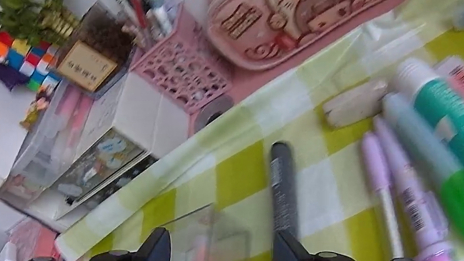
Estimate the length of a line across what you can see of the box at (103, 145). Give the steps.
Actual span ≈ 16.8 cm
Opposite edges: (55, 181), (169, 97)
Span in the image = √((169 − 55)² + (181 − 97)²) = 142 px
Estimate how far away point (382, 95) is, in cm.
22.1
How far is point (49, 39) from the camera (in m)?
0.356
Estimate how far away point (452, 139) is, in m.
0.161
